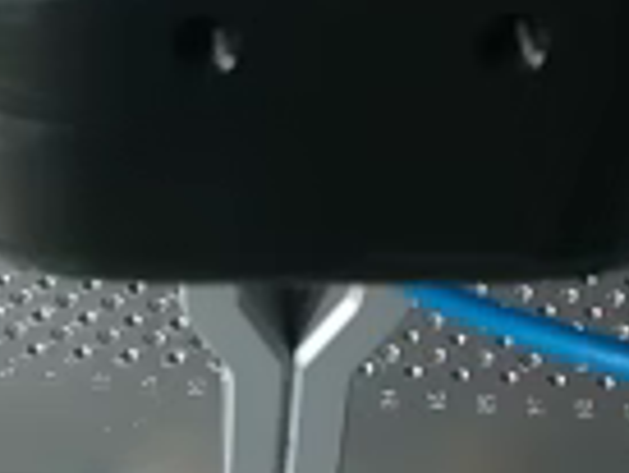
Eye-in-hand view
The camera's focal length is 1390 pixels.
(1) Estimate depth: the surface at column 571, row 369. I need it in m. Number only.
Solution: 0.599
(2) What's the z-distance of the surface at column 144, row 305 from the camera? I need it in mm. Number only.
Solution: 604
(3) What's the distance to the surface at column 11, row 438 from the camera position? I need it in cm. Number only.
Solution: 54.4
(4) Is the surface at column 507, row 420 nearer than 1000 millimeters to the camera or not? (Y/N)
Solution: Y
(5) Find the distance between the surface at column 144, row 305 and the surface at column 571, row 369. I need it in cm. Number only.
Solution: 18.4
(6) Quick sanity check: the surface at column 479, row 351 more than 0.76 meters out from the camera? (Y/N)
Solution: N
